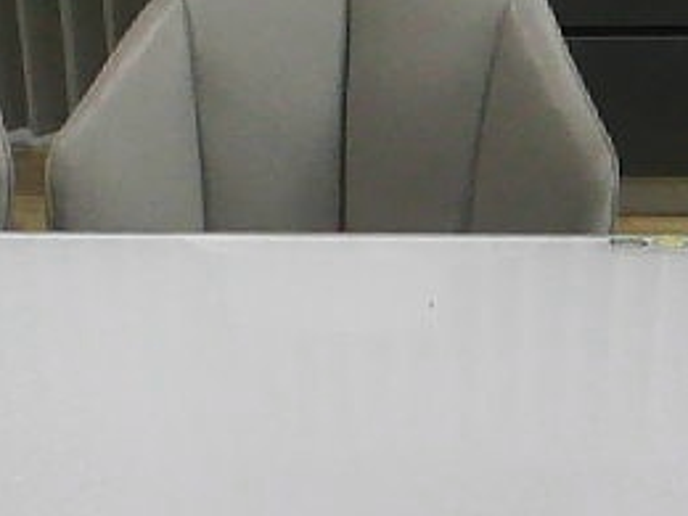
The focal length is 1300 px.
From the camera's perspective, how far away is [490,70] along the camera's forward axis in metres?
1.117

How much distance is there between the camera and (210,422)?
622 millimetres

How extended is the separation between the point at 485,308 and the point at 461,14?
443 mm

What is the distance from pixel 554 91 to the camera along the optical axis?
1.061 meters

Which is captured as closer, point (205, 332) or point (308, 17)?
point (205, 332)

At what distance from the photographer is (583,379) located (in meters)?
0.666

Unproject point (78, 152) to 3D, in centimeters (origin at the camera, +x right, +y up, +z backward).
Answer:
(-22.4, 8.9, -109.3)

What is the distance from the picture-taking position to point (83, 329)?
2.420ft

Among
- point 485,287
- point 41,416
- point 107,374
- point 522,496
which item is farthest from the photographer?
point 485,287

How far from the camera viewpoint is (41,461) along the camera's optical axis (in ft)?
1.917

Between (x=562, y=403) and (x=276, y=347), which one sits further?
(x=276, y=347)

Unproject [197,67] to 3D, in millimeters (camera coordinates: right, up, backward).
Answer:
(-130, 169, -1157)

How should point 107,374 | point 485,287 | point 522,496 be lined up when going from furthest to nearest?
point 485,287 → point 107,374 → point 522,496

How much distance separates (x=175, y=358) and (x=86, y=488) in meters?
0.144

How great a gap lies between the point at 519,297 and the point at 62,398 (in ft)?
0.921

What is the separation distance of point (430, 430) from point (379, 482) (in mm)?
56

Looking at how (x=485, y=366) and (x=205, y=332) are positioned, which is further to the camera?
(x=205, y=332)

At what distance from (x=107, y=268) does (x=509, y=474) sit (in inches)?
14.08

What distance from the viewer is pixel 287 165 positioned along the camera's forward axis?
1.172 metres

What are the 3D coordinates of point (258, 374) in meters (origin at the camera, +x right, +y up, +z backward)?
(-0.045, -0.061, -0.676)

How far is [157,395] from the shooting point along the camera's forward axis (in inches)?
25.66

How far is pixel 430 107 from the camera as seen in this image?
1.141 metres

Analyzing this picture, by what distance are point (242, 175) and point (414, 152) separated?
15.5cm
